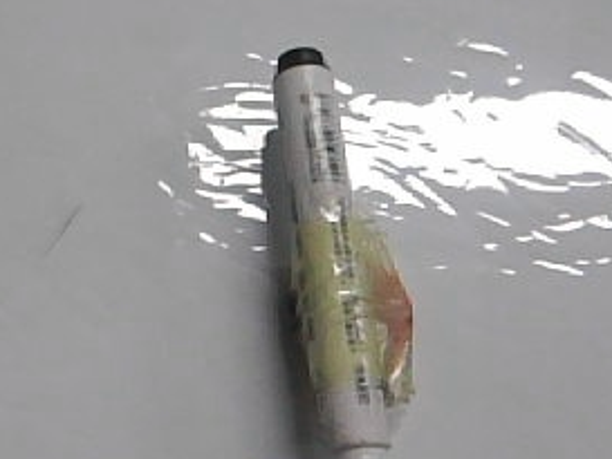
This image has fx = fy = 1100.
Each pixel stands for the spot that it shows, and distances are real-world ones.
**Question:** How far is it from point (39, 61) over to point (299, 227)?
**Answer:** Roughly 4 inches

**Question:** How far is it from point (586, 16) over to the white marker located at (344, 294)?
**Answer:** Roughly 5 inches

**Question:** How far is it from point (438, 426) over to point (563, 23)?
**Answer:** Roughly 5 inches

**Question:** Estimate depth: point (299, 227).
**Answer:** Roughly 11 inches

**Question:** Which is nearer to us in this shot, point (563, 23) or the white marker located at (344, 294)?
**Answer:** The white marker located at (344, 294)

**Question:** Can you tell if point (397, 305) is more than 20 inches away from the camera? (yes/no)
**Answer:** No

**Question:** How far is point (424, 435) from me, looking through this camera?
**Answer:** Roughly 11 inches

